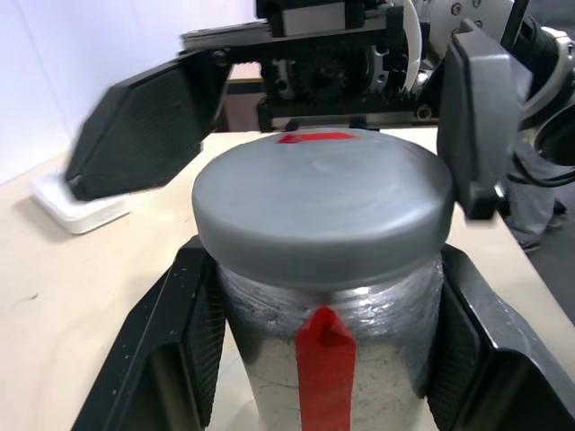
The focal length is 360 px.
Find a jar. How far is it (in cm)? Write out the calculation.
Pixel: (325, 359)
Opposite edges: (220, 279), (442, 279)
Span in pixels = 442 − 220 = 222 px
Actual span ≈ 4.2 cm
Distance from the camera = focal length × actual span ÷ span in pixels = 360 × 4.2 ÷ 222 = 6.8 cm
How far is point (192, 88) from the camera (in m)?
0.104
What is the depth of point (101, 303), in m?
0.302
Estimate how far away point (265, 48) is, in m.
0.119
